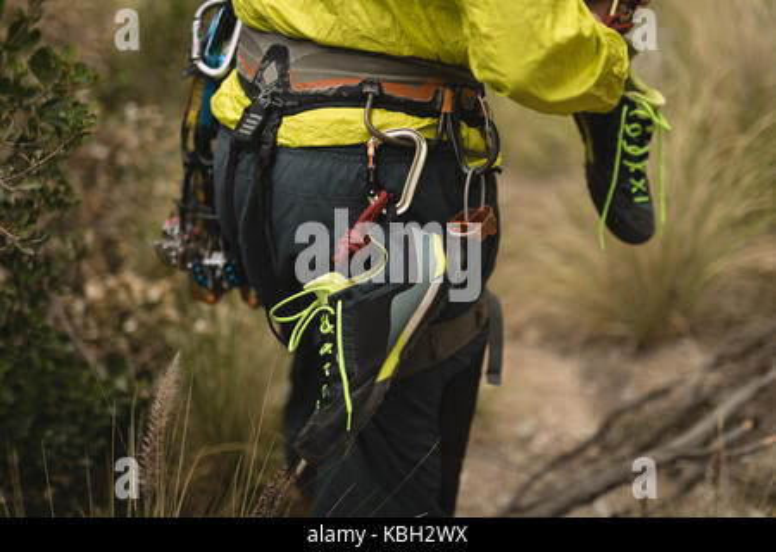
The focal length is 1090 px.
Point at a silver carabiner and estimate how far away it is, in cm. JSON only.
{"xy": [414, 166], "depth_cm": 117.5}
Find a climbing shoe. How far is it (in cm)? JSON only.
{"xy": [362, 335], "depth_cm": 113.7}
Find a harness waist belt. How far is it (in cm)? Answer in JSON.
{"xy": [354, 78], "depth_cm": 119.2}
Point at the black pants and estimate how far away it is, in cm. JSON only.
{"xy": [416, 402], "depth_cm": 132.7}
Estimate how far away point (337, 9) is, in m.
1.167
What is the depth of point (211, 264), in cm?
144.6
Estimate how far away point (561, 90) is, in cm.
111.1
